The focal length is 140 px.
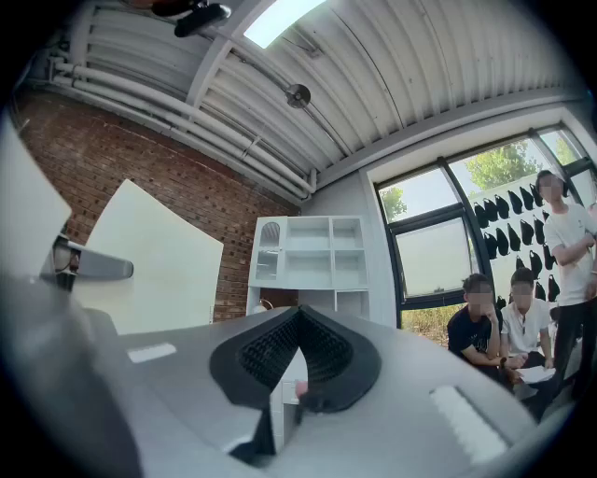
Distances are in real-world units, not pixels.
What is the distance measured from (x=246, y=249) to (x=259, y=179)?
890 millimetres

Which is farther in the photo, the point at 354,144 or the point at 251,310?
the point at 354,144

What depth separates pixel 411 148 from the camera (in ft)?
3.88

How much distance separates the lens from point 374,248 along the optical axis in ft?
4.11

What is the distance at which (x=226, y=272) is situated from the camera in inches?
46.09

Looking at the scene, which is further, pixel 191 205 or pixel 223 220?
pixel 223 220

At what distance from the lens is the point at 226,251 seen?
4.008 feet

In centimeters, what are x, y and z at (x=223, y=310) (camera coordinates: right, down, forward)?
(-67.0, 63.4, 105.1)

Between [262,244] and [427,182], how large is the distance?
1989mm

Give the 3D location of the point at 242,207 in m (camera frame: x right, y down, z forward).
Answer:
(-0.637, -0.328, 1.472)

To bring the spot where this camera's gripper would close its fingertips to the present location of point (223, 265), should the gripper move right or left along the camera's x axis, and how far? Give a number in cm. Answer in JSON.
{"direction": "left", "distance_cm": 69.2}

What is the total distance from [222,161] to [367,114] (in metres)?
1.68

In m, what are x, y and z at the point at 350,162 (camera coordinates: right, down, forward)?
(0.636, -0.955, 1.626)

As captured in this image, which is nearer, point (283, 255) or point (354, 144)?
point (283, 255)

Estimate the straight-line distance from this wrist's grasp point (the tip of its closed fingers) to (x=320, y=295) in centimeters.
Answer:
157.6

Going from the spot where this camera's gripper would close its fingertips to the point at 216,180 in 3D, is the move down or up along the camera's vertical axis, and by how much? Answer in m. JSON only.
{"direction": "up", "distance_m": 0.650}

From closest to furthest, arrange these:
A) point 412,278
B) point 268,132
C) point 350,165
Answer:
point 412,278, point 268,132, point 350,165

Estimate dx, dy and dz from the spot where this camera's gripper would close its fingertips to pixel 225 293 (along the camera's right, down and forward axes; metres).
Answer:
(-0.658, 0.444, 1.001)

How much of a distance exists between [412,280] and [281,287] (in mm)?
1328

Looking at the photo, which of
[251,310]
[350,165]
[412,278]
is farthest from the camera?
[350,165]

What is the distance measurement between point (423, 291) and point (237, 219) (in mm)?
2054

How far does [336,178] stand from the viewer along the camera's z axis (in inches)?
71.93

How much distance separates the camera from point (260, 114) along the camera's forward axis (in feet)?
3.85

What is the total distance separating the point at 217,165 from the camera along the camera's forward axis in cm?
132.7

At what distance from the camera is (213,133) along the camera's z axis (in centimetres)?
104.1

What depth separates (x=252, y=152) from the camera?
1299 millimetres

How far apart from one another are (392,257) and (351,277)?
53.3 centimetres
